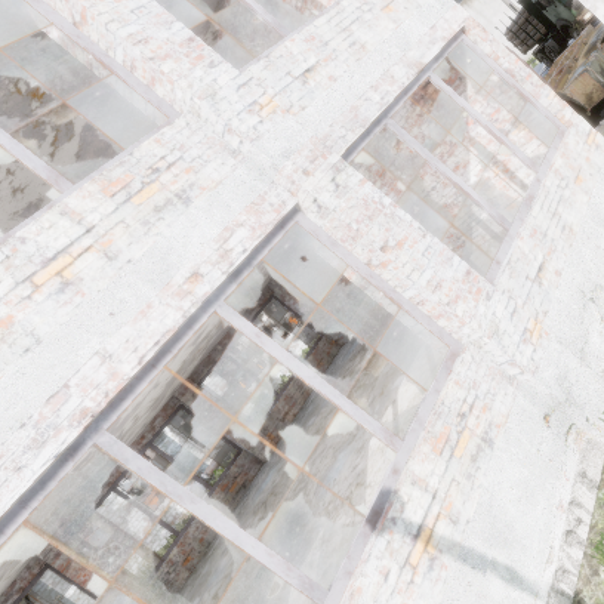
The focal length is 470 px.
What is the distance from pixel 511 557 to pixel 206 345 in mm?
8683

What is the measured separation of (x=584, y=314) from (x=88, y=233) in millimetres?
5250

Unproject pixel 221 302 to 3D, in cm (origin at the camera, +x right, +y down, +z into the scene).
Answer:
(-66, 0, 407)

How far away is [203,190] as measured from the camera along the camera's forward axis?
4279 mm

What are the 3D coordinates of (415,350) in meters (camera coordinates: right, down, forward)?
(2.11, 0.88, 8.53)

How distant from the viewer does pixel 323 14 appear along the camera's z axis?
19.4ft

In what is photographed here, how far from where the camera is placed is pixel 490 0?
38.4m

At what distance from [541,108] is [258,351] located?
99.2 feet

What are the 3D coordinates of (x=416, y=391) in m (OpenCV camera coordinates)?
(1.77, 1.36, 7.06)

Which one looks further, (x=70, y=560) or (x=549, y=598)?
(x=70, y=560)

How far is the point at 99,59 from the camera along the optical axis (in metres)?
4.60

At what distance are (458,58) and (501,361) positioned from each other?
16.7 ft

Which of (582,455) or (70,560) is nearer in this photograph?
(582,455)

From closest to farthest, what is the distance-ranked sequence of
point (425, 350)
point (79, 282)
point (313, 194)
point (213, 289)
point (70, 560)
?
point (79, 282) < point (213, 289) < point (313, 194) < point (425, 350) < point (70, 560)

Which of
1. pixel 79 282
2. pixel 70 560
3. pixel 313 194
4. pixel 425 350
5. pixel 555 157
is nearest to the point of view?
pixel 79 282

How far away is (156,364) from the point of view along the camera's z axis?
3.72m

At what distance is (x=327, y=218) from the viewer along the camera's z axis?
4519 millimetres

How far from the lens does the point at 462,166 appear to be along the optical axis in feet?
27.6

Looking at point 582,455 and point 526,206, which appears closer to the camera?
point 582,455

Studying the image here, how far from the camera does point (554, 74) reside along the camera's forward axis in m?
13.1

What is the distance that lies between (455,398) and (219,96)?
11.7 feet

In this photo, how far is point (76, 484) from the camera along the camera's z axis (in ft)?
27.6

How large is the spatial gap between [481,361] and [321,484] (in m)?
4.44
